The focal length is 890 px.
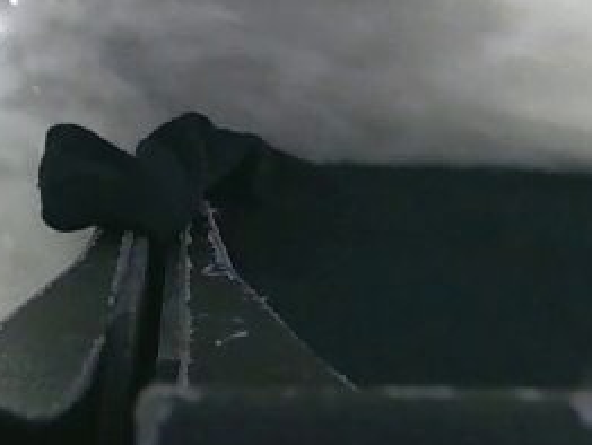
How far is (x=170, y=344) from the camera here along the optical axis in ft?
0.286

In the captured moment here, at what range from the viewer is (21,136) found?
0.161 meters

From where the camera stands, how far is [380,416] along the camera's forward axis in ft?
0.113

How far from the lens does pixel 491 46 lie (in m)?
0.171

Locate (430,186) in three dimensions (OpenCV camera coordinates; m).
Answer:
(0.027, -0.008, 0.185)

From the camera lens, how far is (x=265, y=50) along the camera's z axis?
0.532 feet

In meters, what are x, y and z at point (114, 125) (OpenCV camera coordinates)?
(-0.034, -0.018, 0.164)

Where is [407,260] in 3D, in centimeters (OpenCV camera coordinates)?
(2.3, 0.8, 19.2)

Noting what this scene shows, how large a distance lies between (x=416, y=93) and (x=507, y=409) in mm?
143

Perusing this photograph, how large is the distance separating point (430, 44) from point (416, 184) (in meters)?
0.030

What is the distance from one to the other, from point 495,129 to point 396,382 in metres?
0.061

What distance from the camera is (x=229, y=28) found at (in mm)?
158

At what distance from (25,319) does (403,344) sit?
0.398 ft

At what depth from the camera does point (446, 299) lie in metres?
0.198

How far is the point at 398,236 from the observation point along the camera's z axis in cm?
18.8

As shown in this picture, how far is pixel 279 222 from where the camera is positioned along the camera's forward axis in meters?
0.180
